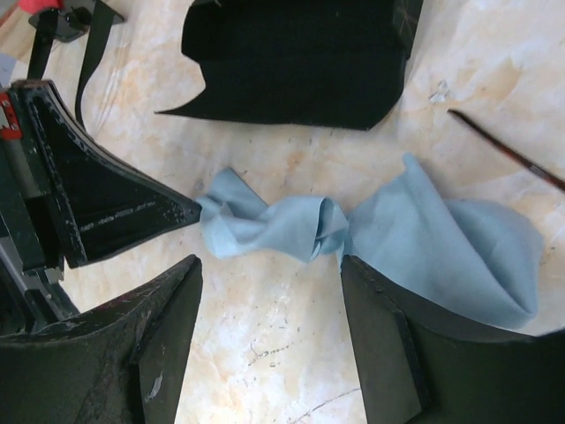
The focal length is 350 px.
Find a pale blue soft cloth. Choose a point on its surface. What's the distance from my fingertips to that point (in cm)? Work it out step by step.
Where the fingertips would meet: at (273, 262), depth ~ 14.9 cm
Pale blue soft cloth: at (468, 255), depth ~ 12.9 cm
Ahead = object depth - fingertip depth = 12.9 - 14.9 = -2.0 cm
Right of the fingertips ~ 7.4 cm
Down from the fingertips ~ -0.5 cm
Distance = sqrt(ahead**2 + right**2 + down**2) = sqrt((-2.0)**2 + 7.4**2 + (-0.5)**2) = 7.7 cm
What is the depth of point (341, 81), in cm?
19.7
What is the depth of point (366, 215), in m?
0.182
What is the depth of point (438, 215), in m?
0.147
